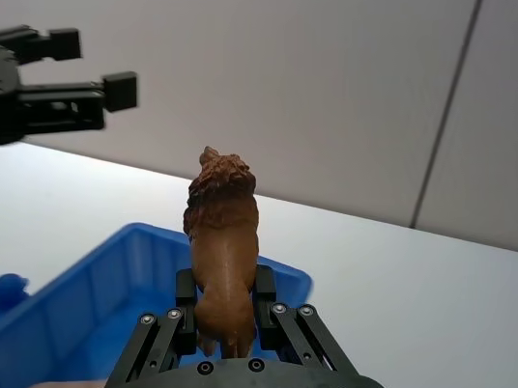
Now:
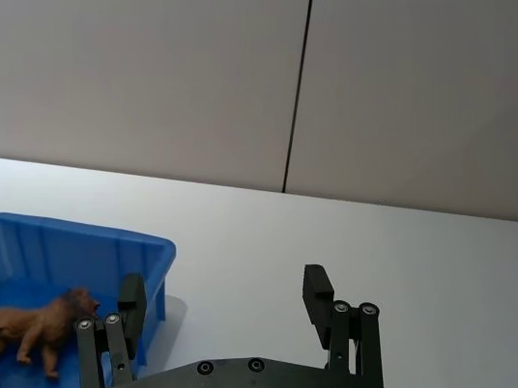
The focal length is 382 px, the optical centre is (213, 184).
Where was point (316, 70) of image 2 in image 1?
[471, 97]
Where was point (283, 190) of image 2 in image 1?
[413, 225]
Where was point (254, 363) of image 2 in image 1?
on the gripper
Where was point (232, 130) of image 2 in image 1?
[362, 157]
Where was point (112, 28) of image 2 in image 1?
[247, 49]
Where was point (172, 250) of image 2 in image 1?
[308, 284]
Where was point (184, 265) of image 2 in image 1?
hidden
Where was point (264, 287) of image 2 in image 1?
[399, 335]
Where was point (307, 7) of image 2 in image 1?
[469, 27]
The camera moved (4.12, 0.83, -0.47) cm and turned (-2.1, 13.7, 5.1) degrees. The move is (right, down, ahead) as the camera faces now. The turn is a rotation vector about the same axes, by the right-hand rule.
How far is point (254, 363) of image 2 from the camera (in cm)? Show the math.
Match in image 1: it moves with the camera, so can't triangulate
Estimated depth ≈ 11.4 cm
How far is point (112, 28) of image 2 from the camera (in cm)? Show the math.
Match in image 1: (247, 49)
Lens distortion: small
With the camera's turn undone = (247, 49) rotated by (2.1, -13.7, -5.1) degrees = (142, 33)
Shift in x = 142 − 112 = 30 px
Pixels from centre = 142 − 213 = -71 px
Depth = (focal length × move right − pixels from centre × move ahead) ÷ shift = (382 × 4.12 − (-71) × (-0.47)) ÷ 30 = (1573.84 − 33.37) ÷ 30 = 1540.47 ÷ 30 = 51.3 cm
